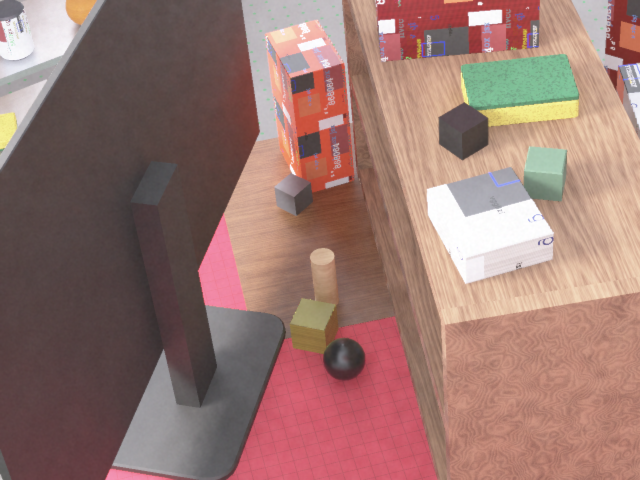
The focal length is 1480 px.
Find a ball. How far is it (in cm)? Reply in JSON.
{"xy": [344, 359], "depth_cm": 145.2}
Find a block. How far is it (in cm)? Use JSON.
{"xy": [314, 325], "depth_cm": 148.8}
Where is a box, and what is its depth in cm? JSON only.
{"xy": [490, 225], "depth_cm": 117.1}
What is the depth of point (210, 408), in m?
1.456
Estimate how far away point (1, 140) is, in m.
3.257
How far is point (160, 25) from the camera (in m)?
1.303
